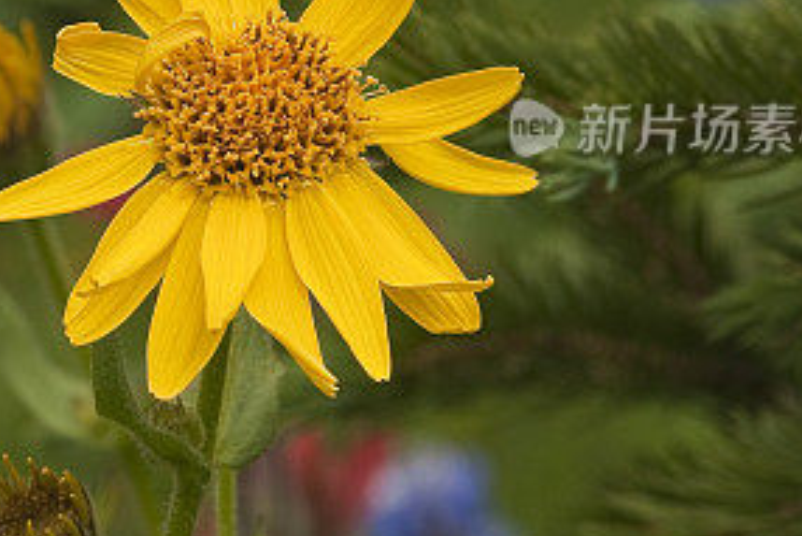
how wide the flower center disc at (253, 110) is? Report lengths in meters. No need to be exact. 0.02
Tell me how far into the scene the flower center disc at (253, 110) sits, measured from the camera. Report lengths in meters. No need to be exact. 0.39
